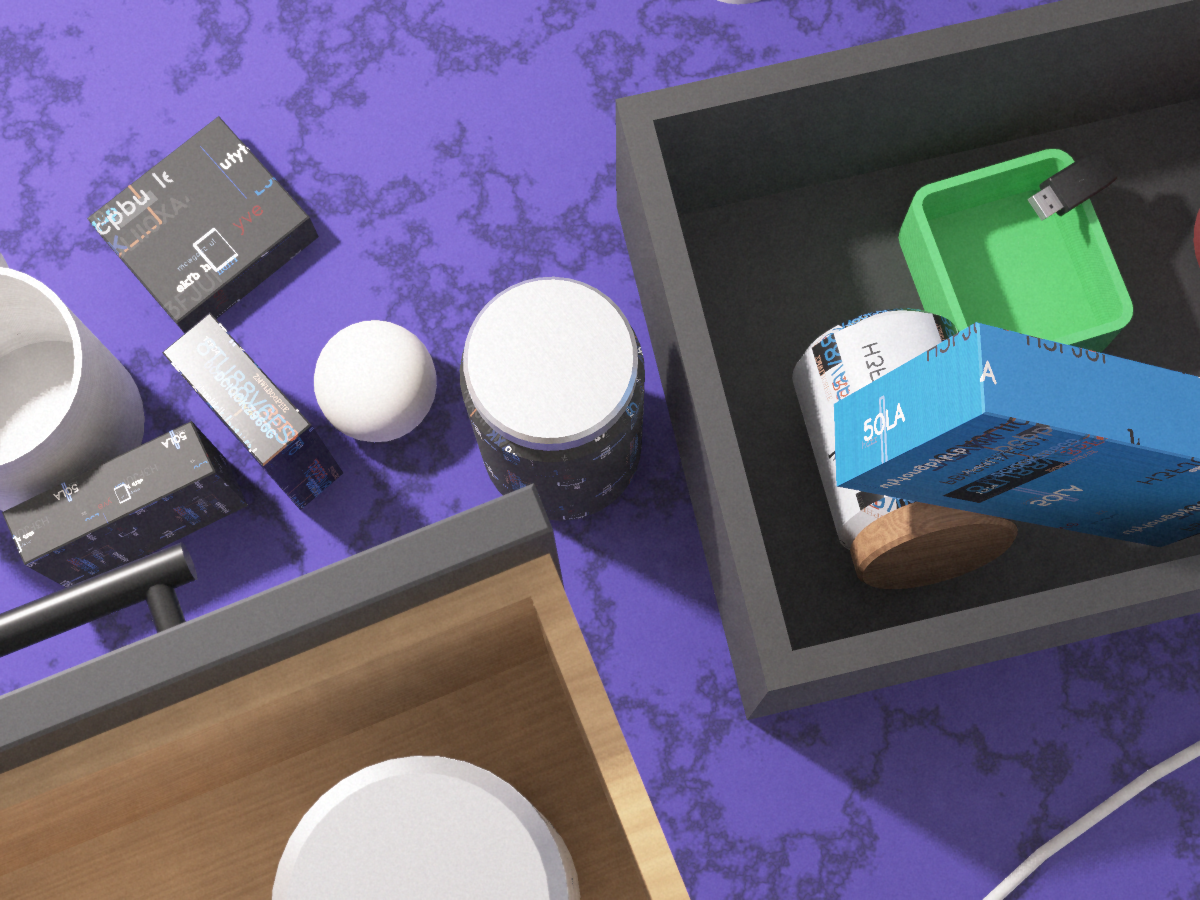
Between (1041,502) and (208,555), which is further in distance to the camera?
(208,555)

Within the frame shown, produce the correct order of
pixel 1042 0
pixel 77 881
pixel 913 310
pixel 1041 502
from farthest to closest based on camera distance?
pixel 1042 0
pixel 913 310
pixel 1041 502
pixel 77 881

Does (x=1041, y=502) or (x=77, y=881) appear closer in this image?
(x=77, y=881)

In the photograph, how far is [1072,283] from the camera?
33.18 inches

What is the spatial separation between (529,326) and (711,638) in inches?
7.60

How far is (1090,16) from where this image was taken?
0.75 m

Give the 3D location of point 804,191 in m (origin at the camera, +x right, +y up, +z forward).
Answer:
(0.101, 0.128, 0.859)

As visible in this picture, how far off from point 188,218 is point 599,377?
0.26 metres

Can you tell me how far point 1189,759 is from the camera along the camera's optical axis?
2.583 ft

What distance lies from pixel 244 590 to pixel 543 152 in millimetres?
261

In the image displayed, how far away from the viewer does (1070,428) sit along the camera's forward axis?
636 mm

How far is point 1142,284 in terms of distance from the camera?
0.84 meters

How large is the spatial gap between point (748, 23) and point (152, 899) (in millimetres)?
556

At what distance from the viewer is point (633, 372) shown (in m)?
0.69

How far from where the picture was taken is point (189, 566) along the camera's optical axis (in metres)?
0.46

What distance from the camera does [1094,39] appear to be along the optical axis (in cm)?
76.9

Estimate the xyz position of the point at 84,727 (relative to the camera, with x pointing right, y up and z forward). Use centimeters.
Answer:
(-11.7, -6.3, 39.6)
